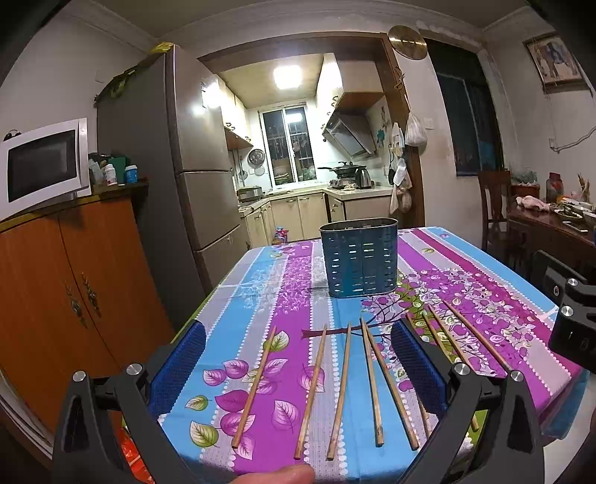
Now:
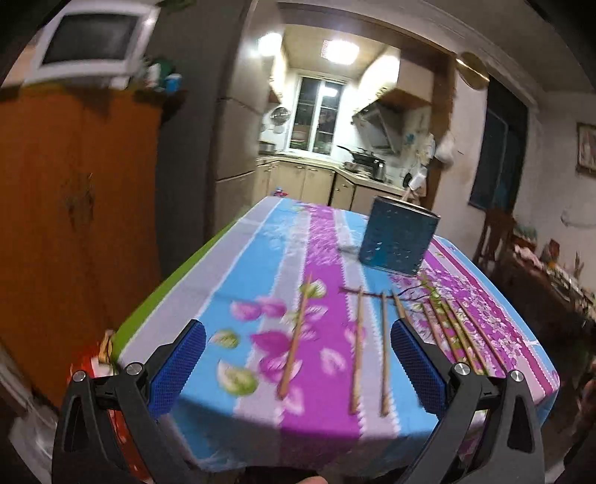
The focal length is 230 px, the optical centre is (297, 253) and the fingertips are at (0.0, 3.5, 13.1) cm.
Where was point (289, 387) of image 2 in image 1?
[242, 438]
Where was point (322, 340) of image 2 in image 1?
[278, 391]
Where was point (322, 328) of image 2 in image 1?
[279, 380]
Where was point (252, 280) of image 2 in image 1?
[223, 346]
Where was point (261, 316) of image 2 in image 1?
[226, 379]
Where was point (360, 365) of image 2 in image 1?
[310, 412]
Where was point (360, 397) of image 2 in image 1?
[306, 443]
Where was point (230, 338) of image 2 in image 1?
[201, 402]
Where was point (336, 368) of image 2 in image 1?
[288, 416]
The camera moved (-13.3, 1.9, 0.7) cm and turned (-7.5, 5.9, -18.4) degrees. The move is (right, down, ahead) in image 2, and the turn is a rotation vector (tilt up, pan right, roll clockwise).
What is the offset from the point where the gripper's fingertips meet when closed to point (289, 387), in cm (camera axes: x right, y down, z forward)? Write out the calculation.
Match in image 1: (242, 438)
Lens distortion: too large to triangulate
Depth ≈ 19.9 cm
Right of the camera ≈ -0.7 cm
Down from the camera ≈ 13.2 cm
Offset = (right, down, depth) - fingertips = (-0.7, 13.2, 19.9) - (0.0, 3.5, 13.1) = (-0.7, 9.7, 6.8) cm
Between the fingers? no
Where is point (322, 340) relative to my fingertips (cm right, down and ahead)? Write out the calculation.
Match in image 1: (278, 391)
Lens distortion: too large to triangulate
Depth ≈ 26.6 cm
Right of the camera ≈ 3.1 cm
Down from the camera ≈ 10.6 cm
Offset = (right, down, depth) - fingertips = (3.1, 10.6, 26.6) - (0.0, 3.5, 13.1) = (3.1, 7.1, 13.5) cm
Between the fingers? no
